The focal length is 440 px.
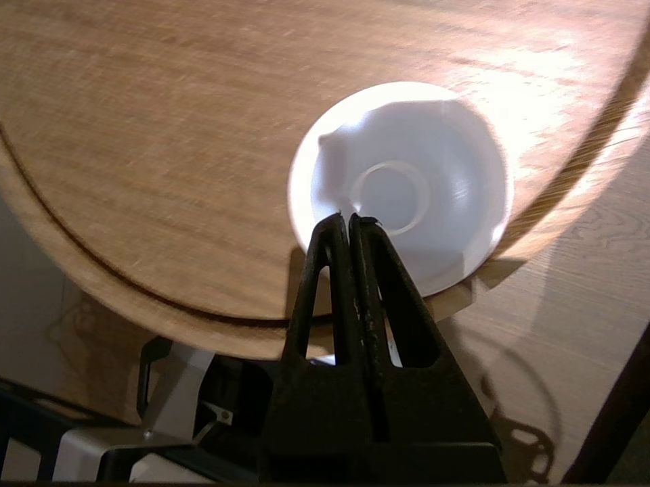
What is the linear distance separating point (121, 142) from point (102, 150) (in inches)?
0.54

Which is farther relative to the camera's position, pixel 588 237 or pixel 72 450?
pixel 588 237

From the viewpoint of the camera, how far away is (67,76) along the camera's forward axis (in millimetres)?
244

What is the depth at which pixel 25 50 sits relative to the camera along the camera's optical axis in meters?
0.24

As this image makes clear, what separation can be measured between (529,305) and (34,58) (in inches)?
28.29

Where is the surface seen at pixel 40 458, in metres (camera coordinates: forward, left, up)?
(0.436, 0.299, -0.227)

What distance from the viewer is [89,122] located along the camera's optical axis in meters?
0.25

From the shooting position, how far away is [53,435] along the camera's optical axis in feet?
1.42

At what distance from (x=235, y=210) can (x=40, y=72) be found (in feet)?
0.48

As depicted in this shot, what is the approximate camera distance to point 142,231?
0.24 m

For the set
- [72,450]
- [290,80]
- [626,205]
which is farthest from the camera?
[626,205]

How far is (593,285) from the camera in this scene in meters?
0.66

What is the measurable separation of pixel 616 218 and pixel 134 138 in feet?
2.16

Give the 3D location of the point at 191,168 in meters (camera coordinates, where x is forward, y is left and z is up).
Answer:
(0.236, 0.073, 0.041)

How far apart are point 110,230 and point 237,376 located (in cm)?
52.2

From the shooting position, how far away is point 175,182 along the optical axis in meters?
0.24

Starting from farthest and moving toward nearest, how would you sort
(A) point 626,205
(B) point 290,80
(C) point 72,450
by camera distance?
1. (A) point 626,205
2. (C) point 72,450
3. (B) point 290,80

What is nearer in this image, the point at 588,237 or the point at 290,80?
the point at 290,80

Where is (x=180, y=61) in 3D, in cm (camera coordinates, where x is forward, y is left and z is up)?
(23.1, 7.9, 9.9)

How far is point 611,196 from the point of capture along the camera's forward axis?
2.096ft

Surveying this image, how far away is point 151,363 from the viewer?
733mm

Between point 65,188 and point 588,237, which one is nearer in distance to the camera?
point 65,188

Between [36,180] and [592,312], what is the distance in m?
0.72
